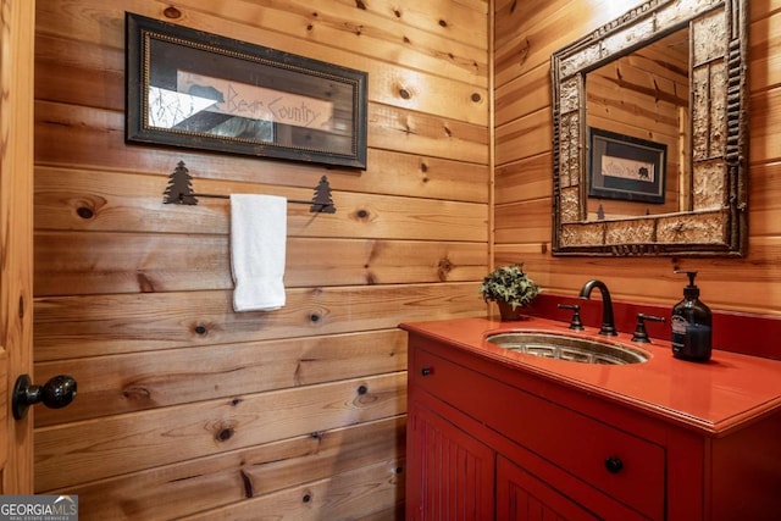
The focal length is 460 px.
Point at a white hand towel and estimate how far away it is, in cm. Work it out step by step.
Location: (258, 251)
Opposite edges: (258, 195), (258, 310)
Apparent size = 310 - 195 = 115 px
Real size: about 31.7 cm
Distance from the camera = focal length * real size / apparent size = 460 * 31.7 / 115 = 126.8 cm
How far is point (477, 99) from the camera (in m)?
1.693
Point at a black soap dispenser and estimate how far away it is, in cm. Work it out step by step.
Location: (691, 325)
Opposite edges: (690, 271), (692, 359)
Apparent size = sqrt((692 - 690)^2 + (359 - 271)^2) = 88 px
Real size: about 18.9 cm
Distance from the camera = focal length * real size / apparent size = 460 * 18.9 / 88 = 98.8 cm
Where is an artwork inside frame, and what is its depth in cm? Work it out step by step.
Location: (241, 98)
Opposite edges: (126, 71), (365, 127)
Apparent size = sqrt((365 - 126)^2 + (127 - 71)^2) = 245 px
Real size: about 69.0 cm
Distance from the camera = focal length * real size / apparent size = 460 * 69.0 / 245 = 129.6 cm
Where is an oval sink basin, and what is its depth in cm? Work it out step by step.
Location: (568, 348)
Opposite edges: (486, 337), (647, 358)
Apparent size = sqrt((647 - 486)^2 + (358 - 337)^2) = 162 px
Real size: about 44.2 cm
Distance from the camera = focal length * real size / apparent size = 460 * 44.2 / 162 = 125.5 cm
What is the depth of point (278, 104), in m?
1.340
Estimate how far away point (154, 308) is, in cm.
120.3
